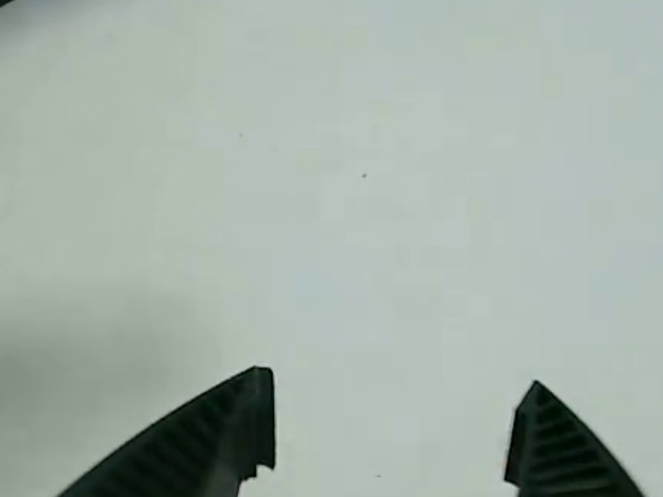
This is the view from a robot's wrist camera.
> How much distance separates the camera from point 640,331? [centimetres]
Roughly 23 centimetres.
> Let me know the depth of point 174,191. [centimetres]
Roughly 17 centimetres.
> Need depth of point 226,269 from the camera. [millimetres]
Roughly 178 millimetres.
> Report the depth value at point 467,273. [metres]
Roughly 0.21 metres.
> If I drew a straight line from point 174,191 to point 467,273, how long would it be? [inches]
Roughly 4 inches.
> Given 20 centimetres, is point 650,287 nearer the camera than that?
No.
